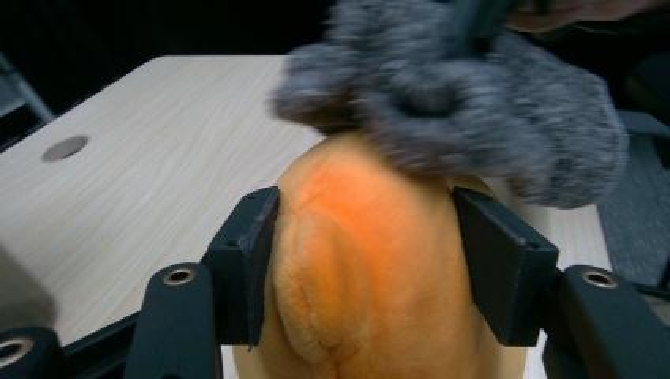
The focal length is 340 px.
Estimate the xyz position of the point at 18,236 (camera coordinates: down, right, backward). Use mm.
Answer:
(40, -271, -291)

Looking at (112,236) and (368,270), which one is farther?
(112,236)

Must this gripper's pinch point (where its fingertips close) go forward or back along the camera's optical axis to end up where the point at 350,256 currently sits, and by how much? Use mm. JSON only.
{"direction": "back", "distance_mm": 29}

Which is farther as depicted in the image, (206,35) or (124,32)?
(124,32)

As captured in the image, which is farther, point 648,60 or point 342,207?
point 648,60

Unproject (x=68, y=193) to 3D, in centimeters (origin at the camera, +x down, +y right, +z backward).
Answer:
(0.4, -25.4, -32.5)

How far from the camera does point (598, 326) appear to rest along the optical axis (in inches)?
2.14

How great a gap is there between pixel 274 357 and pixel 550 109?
0.408 feet

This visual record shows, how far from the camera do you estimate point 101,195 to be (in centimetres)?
31.6

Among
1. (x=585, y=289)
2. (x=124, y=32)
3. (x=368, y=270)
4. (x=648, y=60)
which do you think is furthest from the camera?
(x=124, y=32)

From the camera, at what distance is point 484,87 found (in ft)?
0.348

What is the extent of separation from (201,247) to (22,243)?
0.163 m

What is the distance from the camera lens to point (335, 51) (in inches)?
4.68

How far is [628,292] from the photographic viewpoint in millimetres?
63

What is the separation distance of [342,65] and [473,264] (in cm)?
7.6

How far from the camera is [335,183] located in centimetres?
9.1

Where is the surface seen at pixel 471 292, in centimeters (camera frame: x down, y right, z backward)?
(2.7, 3.6, -9.0)

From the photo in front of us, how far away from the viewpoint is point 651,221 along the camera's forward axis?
962 mm

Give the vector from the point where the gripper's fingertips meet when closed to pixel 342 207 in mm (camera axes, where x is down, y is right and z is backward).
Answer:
(-3, -8, 25)

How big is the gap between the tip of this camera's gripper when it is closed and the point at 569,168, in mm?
79

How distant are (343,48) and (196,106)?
0.352 m

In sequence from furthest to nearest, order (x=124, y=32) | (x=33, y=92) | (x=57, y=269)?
1. (x=33, y=92)
2. (x=124, y=32)
3. (x=57, y=269)

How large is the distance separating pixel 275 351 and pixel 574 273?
6.9 cm

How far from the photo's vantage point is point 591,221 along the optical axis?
0.225 metres

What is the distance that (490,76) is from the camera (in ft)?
0.362

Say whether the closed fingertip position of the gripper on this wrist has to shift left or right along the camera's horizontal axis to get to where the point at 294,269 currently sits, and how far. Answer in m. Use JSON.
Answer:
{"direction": "left", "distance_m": 0.019}

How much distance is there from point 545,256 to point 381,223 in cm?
3.6
